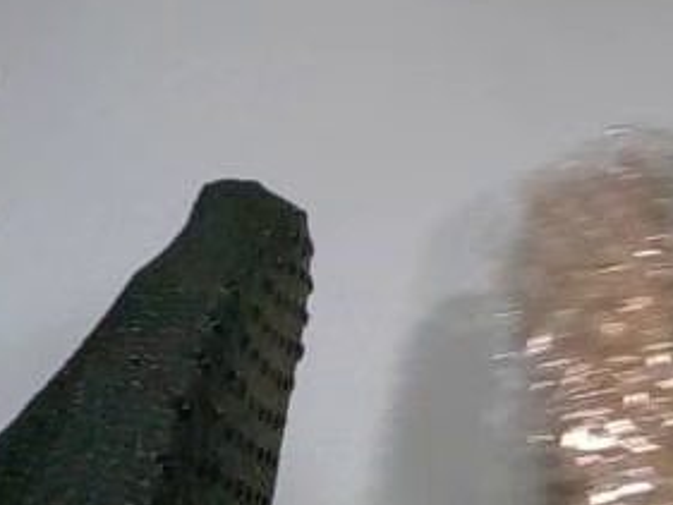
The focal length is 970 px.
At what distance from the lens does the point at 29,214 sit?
266 mm

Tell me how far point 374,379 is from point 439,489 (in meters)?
0.033

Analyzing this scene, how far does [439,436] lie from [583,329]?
1.95 inches

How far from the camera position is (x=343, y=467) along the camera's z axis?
18.1 cm

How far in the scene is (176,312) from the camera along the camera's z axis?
0.250ft

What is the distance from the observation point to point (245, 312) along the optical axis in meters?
0.080

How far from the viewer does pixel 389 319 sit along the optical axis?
21.7 centimetres

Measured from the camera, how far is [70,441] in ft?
0.219

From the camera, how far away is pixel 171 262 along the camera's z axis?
85 millimetres

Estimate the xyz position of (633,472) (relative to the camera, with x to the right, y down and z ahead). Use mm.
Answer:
(40, 30, 129)

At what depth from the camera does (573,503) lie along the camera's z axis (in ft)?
0.430

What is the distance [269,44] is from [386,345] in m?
0.184

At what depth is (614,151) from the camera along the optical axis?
0.183 meters

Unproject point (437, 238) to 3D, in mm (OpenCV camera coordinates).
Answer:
(25, -4, 242)

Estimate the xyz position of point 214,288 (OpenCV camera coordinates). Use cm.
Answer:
(-0.9, 0.3, 7.8)

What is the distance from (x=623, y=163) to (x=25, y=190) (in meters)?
0.171
